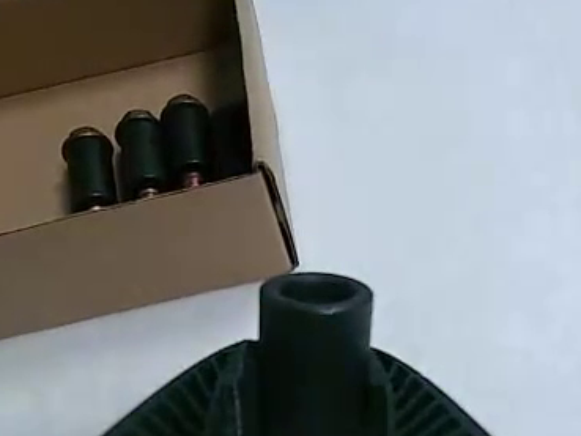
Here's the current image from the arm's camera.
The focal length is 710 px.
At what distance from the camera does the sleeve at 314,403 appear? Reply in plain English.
In this image, the depth of the sleeve at 314,403 is roughly 123 millimetres.

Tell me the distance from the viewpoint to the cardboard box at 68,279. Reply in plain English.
The camera is separated from the cardboard box at 68,279 by 235 millimetres.

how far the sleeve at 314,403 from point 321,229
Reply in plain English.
The distance of the sleeve at 314,403 from point 321,229 is about 139 millimetres.

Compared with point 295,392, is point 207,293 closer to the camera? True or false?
False

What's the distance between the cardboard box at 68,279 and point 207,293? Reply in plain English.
The real-world distance between the cardboard box at 68,279 and point 207,293 is approximately 46 millimetres.

